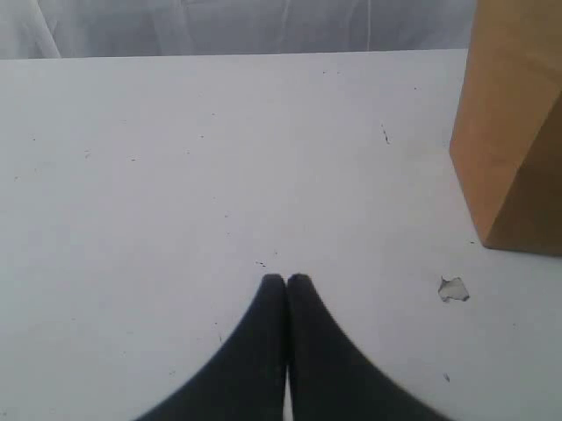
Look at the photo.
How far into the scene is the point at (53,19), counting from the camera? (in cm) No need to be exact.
I'd estimate 84 cm.
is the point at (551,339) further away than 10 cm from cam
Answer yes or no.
Yes
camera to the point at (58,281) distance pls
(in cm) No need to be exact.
Roughly 35 cm.
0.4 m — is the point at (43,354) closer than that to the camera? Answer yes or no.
Yes
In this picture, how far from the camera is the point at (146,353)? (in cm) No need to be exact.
Roughly 29 cm.
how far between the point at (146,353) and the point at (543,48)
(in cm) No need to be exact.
Best guess: 34 cm.
